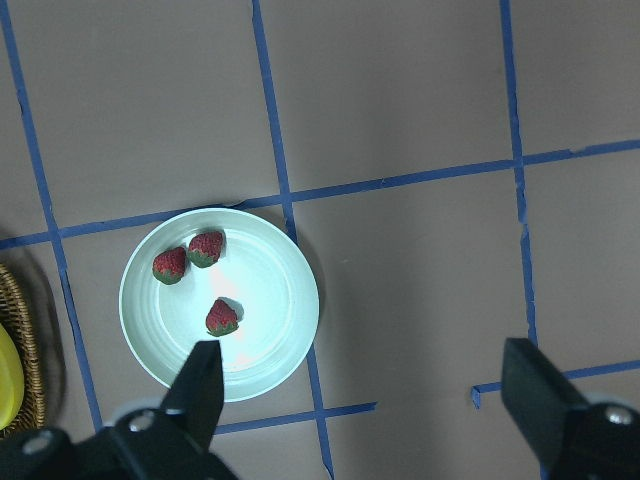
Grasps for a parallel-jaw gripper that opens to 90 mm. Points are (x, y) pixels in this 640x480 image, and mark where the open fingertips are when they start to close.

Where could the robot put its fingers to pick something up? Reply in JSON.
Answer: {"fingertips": [[135, 237], [195, 279]]}

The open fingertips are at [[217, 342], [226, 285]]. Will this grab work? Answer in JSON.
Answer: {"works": true}

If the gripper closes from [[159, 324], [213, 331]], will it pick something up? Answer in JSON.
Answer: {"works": false, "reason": "finger_hits_object"}

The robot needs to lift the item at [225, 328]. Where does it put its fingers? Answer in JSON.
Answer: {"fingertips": [[202, 300], [248, 329]]}

